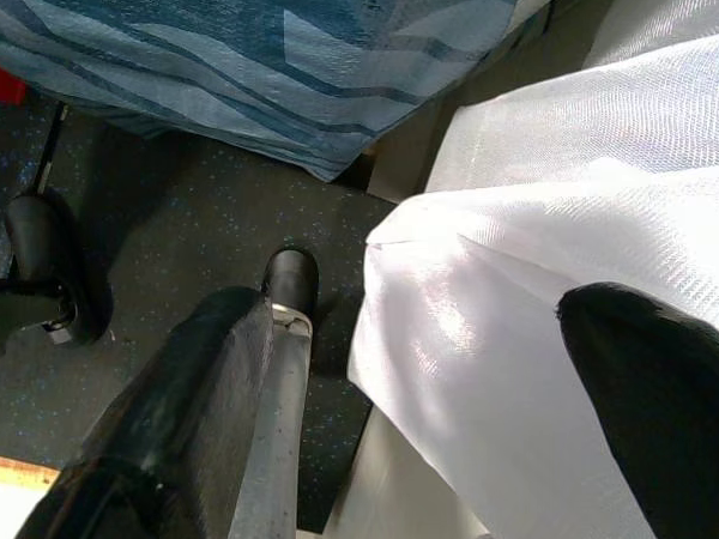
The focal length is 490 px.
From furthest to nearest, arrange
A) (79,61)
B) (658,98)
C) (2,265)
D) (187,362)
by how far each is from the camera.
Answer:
(2,265), (79,61), (658,98), (187,362)

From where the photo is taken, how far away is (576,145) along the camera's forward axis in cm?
22.5

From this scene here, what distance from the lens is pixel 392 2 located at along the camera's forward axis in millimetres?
182

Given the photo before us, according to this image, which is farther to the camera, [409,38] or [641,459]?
[409,38]

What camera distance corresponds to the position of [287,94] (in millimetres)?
263

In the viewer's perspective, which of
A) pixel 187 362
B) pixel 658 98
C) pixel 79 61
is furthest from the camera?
pixel 79 61

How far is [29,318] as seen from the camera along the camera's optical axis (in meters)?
0.50

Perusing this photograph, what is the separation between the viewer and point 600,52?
0.981 ft

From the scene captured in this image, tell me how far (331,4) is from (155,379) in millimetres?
167

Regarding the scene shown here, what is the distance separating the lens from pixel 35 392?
626 millimetres

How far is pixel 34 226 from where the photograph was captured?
56.4 cm

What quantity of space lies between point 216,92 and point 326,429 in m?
0.51

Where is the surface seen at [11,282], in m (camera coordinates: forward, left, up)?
(0.503, 0.370, -0.013)

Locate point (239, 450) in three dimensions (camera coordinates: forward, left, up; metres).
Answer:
(0.081, 0.020, -0.031)

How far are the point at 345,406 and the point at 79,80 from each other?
50.9 cm

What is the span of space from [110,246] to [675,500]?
644 mm

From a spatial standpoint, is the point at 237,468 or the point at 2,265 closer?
the point at 237,468

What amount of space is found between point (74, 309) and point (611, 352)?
0.63m

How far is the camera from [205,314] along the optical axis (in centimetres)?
7.8

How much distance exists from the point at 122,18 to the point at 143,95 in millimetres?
104

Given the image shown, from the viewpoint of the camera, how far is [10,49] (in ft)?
0.94

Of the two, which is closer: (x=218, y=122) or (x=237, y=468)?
(x=237, y=468)

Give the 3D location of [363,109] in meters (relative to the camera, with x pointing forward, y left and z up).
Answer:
(0.291, -0.002, 0.097)
